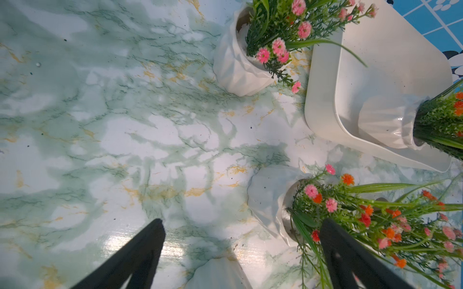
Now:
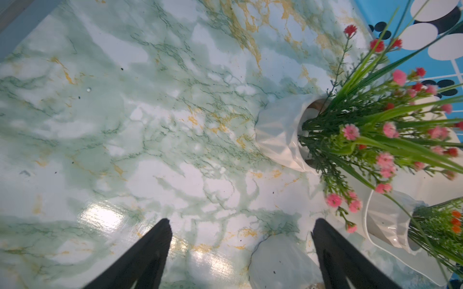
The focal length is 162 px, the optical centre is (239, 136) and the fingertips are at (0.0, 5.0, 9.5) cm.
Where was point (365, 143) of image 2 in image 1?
out of view
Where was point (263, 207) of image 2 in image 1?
[245, 143]
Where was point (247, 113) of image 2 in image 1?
[201, 57]
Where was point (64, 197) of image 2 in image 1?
[43, 167]
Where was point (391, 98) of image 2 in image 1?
out of view
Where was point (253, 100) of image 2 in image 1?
[204, 44]
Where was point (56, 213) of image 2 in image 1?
[40, 183]
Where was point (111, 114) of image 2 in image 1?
[67, 83]
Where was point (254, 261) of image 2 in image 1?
[251, 196]
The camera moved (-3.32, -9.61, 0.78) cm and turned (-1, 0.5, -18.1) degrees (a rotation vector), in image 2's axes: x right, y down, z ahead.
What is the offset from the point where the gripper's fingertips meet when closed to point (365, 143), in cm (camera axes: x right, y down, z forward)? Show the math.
Match in image 1: out of view, so can't triangulate
Depth by eye ~ 10.5 cm
Right of the camera = (x - centre x) * depth / focal length = (365 - 239) * 10.5 / 162 = 8.2 cm
Down from the camera = (y - centre y) * depth / focal length = (143 - 136) * 10.5 / 162 = 0.5 cm
From the fingertips = (right, down, depth) - fingertips = (8.2, 0.5, 10.5) - (0.0, 5.0, 9.5) = (8.2, -4.5, 1.0) cm
Is that point where the fingertips would close? no
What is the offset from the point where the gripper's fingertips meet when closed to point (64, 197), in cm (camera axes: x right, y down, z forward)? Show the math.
Match in image 1: (43, 167)
Lens distortion: small
Corrected for the turn = (43, 167) rotated by (1, -0.5, 18.1) degrees = (40, 101)
Shift in y = 101 - 197 = -96 px
Pixels from centre = 101 - 136 = -35 px
Depth = (focal length * move down - pixels from centre * move ahead) / shift = (162 * (-9.61) - (-35) * 0.78) / (-96) = (-1556.82 - (-27.3)) / (-96) = -1529.52 / (-96) = 15.9 cm
Right of the camera ~ -17.2 cm
Down from the camera ~ 5.7 cm
From the fingertips = (right, down, depth) - fingertips = (-17.2, 5.7, 15.9) - (0.0, 5.0, 9.5) = (-17.2, 0.7, 6.4) cm
Is that point where the fingertips would close? no
